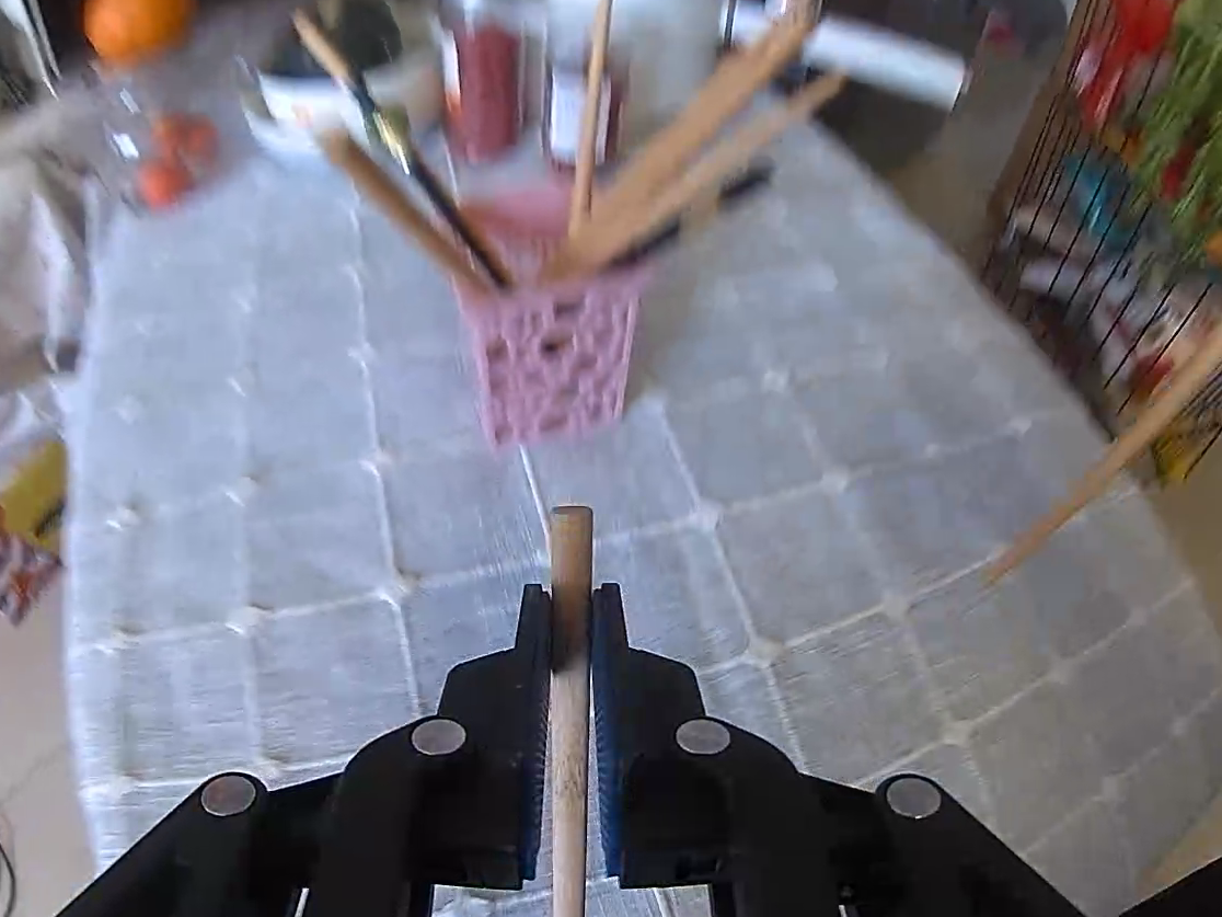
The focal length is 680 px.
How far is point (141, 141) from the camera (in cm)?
40.7
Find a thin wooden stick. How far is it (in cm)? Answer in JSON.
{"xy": [573, 523], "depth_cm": 13.9}
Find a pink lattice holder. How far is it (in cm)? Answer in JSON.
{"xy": [549, 351], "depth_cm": 28.6}
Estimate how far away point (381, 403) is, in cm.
34.5
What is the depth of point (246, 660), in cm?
26.1
